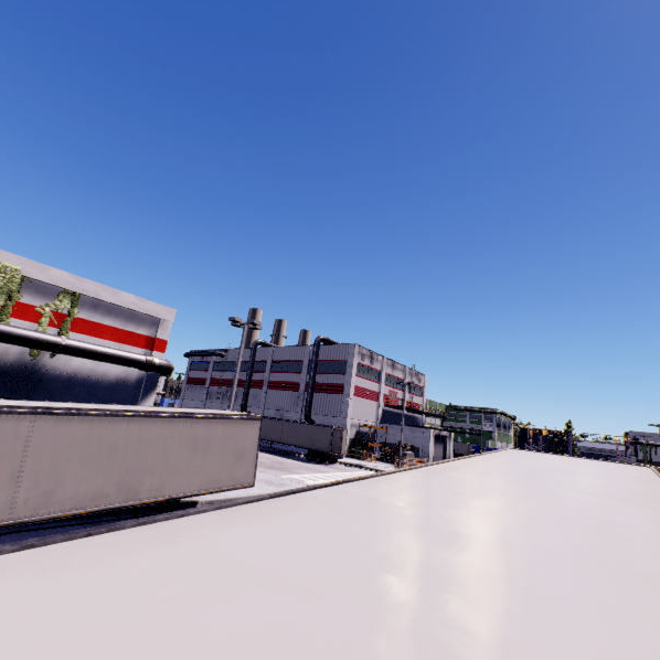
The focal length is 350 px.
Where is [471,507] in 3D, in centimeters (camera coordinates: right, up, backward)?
(117, -148, -289)

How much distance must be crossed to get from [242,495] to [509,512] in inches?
671

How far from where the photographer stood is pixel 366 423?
49.7 meters

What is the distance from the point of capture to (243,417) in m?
13.9

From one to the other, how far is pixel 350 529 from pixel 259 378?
5761cm

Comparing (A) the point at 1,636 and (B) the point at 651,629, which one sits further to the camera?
(B) the point at 651,629

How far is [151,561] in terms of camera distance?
1.48 metres

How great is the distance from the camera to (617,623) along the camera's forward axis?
1.35 meters

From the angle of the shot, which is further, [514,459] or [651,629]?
[514,459]

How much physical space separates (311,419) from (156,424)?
38259mm

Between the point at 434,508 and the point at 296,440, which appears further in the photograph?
the point at 296,440

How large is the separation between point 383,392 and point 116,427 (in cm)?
4608

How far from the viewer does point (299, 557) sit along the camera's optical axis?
1.65m

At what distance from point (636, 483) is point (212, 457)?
1180 cm

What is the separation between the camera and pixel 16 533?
10.1m

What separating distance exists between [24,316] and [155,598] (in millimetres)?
25184

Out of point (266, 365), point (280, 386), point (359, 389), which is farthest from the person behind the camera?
point (266, 365)

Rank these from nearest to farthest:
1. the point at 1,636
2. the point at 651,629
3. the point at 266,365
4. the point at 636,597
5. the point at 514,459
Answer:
the point at 1,636 < the point at 651,629 < the point at 636,597 < the point at 514,459 < the point at 266,365

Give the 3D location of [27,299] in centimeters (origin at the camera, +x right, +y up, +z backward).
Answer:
(-1740, 163, -2004)

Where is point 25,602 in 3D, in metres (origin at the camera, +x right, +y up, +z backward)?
(-1.01, -0.91, -1.13)

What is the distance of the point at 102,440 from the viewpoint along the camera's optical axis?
390 inches

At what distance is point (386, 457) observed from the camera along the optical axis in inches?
1927

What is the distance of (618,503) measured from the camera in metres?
3.54
